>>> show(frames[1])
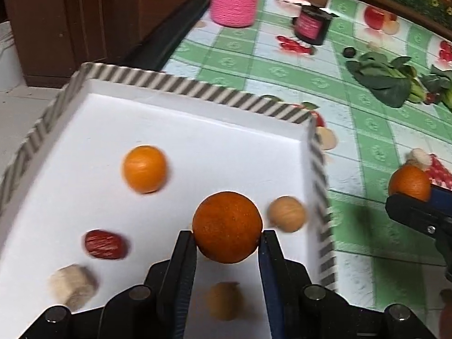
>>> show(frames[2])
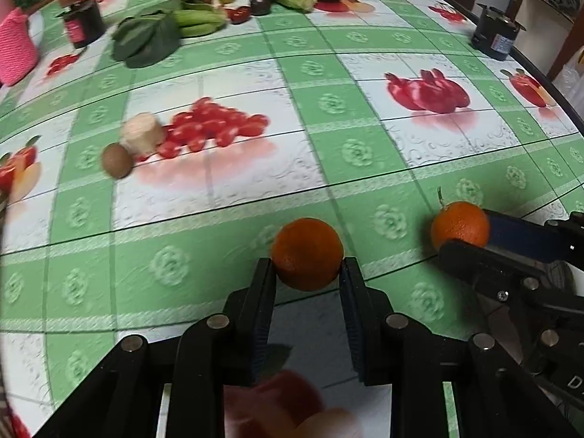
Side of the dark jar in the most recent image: left.
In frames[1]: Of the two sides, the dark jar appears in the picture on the right.
